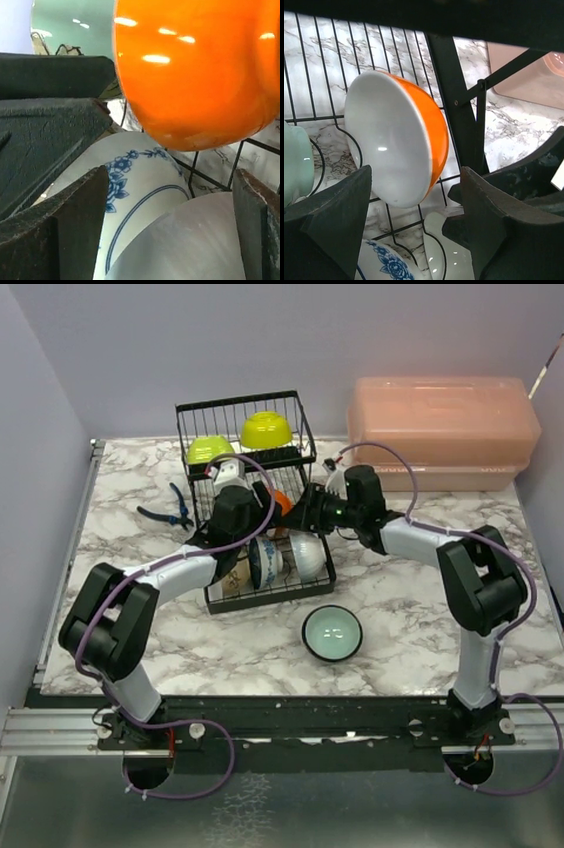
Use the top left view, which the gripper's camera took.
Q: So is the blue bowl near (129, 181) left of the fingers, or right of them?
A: The side of the gripper that the blue bowl near (129, 181) is on is the left.
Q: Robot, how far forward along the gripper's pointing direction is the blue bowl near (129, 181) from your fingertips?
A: Depth-wise, along the approach, the blue bowl near (129, 181) lies in front of the fingers by 2.2 cm.
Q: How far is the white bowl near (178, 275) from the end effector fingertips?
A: Distance from the claw tips to the white bowl near (178, 275) is estimated at 4.1 cm.
